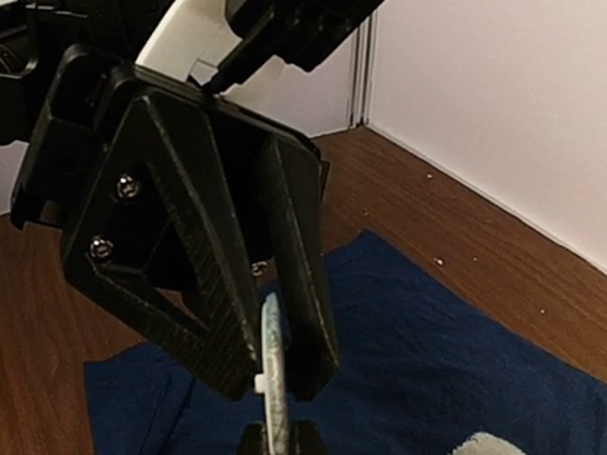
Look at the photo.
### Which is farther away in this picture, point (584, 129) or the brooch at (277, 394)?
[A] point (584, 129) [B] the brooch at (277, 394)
[A] point (584, 129)

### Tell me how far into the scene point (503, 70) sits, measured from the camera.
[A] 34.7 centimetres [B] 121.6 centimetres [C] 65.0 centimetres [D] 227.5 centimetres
[C] 65.0 centimetres

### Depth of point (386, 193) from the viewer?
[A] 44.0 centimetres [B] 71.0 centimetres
[B] 71.0 centimetres

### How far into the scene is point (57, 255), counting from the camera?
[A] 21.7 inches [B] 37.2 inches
[A] 21.7 inches

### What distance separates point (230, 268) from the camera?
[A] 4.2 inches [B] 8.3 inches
[A] 4.2 inches

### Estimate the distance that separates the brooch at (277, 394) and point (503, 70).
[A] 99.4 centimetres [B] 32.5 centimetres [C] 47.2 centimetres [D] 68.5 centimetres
[D] 68.5 centimetres

